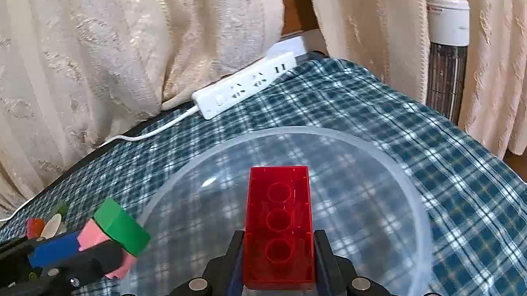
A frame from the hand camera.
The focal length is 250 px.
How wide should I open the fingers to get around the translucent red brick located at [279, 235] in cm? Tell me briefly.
About 3.3 cm.
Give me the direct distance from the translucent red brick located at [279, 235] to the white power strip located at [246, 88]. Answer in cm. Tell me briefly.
I get 32.1 cm.
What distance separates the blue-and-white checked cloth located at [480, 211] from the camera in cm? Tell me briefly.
Around 14.6 cm.
